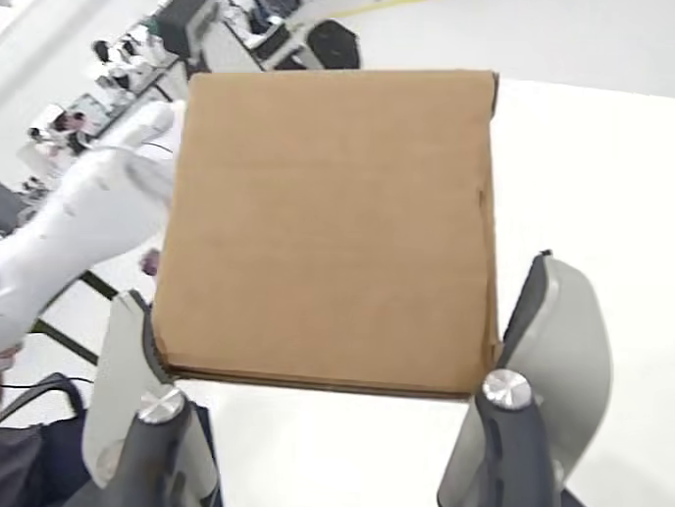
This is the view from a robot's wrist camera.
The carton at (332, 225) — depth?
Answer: Roughly 11.2 centimeters.
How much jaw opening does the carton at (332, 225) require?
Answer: Roughly 8.0 centimeters.
